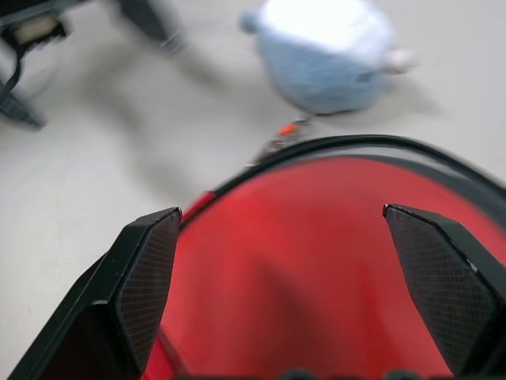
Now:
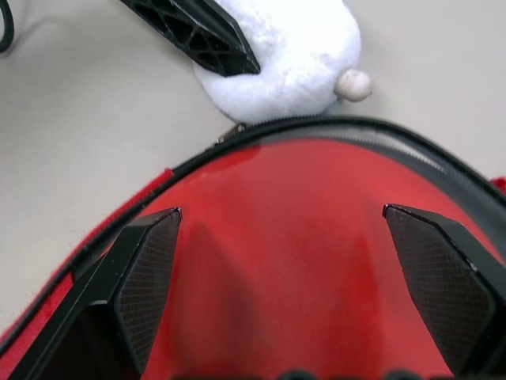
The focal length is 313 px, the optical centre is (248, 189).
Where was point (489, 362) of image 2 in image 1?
on the gripper
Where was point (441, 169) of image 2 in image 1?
[461, 174]
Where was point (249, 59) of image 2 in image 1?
moved
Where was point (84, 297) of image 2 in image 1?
on the gripper
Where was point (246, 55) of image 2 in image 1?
moved
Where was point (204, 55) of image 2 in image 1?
moved
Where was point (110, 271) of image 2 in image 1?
on the gripper
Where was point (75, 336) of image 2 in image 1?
on the gripper
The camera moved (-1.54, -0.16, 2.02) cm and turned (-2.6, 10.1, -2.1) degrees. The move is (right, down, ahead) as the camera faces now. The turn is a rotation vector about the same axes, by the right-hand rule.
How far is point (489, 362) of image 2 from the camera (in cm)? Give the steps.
Same point in image 1: it moves with the camera, so can't triangulate
Depth: about 6.0 cm
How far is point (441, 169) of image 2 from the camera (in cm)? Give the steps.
Same point in image 1: (461, 174)
Lens distortion: small
Without the rotation = (461, 174) rotated by (2.6, -10.1, 2.1) degrees = (389, 168)
Disparity in x = 389 - 441 = -52 px
Pixels from centre = 389 - 248 = 141 px
Depth = (focal length * move right - pixels from centre * move ahead) / disparity = (313 * (-1.54) - 141 * 2.02) / (-52) = (-482.02 - 284.82) / (-52) = -766.84 / (-52) = 14.7 cm
